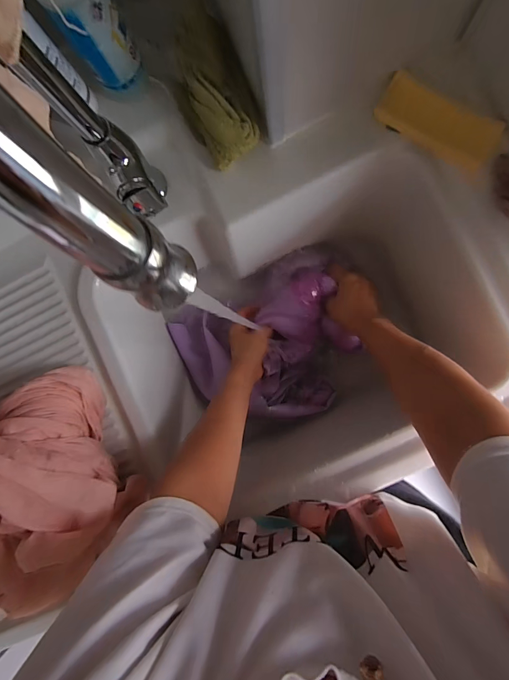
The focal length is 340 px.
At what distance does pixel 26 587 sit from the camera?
1.023ft

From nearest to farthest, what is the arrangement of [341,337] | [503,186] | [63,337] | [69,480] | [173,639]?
[173,639] < [69,480] < [503,186] < [63,337] < [341,337]

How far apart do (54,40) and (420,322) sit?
57.3cm

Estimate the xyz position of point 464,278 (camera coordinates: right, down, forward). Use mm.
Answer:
(262, -76, 415)

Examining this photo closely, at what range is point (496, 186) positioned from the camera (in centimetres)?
36.5

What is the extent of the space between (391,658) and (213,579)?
0.397 ft

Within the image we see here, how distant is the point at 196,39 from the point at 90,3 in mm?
93

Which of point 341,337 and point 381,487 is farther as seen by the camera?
point 341,337

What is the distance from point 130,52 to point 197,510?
0.470m

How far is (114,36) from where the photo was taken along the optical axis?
0.338 meters

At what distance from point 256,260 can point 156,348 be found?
208mm

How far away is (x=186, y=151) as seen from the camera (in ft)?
1.348

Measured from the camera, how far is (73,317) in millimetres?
462

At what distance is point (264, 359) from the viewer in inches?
20.90

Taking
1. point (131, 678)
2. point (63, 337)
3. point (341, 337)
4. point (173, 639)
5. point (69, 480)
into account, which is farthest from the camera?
point (341, 337)

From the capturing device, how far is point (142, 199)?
34.5 cm

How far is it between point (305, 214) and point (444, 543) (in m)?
0.405

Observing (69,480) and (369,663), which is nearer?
(369,663)

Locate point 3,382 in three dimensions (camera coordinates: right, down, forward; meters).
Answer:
(-0.350, 0.059, 0.482)

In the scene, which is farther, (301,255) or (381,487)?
(301,255)

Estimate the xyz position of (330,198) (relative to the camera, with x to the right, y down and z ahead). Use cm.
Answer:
(10.2, -19.1, 45.4)

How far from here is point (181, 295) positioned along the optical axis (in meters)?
0.144

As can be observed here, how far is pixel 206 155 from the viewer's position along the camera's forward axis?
1.291ft
